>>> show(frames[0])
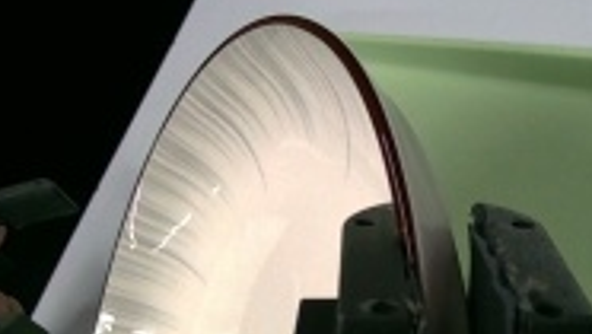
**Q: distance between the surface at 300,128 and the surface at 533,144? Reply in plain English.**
Measured in 3D, the distance from the surface at 300,128 to the surface at 533,144 is 2.8 in.

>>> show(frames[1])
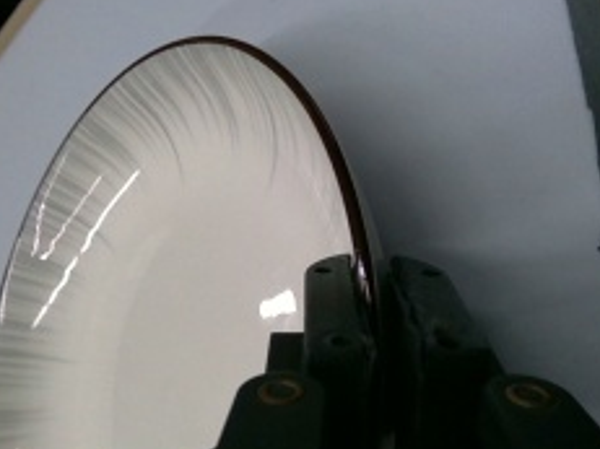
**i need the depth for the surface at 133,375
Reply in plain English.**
In this image, the depth of the surface at 133,375 is roughly 7.4 in.

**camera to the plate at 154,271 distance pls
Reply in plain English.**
The camera sees the plate at 154,271 at a depth of 7.6 in.

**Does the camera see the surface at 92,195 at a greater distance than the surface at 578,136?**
yes

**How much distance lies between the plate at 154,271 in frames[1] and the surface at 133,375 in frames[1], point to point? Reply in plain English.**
Straight-line distance, the plate at 154,271 in frames[1] to the surface at 133,375 in frames[1]: 1.4 in.

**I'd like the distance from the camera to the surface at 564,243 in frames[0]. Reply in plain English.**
The depth of the surface at 564,243 in frames[0] is 6.8 in.

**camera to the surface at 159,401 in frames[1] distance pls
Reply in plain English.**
Judging by eye, the surface at 159,401 in frames[1] is 7.0 in from the camera.

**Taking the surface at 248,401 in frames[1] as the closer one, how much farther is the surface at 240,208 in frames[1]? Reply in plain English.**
The depth offset of the surface at 240,208 in frames[1] relative to the surface at 248,401 in frames[1] is 4.0 in.

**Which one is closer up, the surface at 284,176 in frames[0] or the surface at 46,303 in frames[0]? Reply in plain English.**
Of the surface at 284,176 in frames[0] and the surface at 46,303 in frames[0], the one in front from the camera's view is the surface at 284,176 in frames[0].

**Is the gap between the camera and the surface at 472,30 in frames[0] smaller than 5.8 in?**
no

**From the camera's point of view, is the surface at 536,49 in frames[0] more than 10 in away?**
no

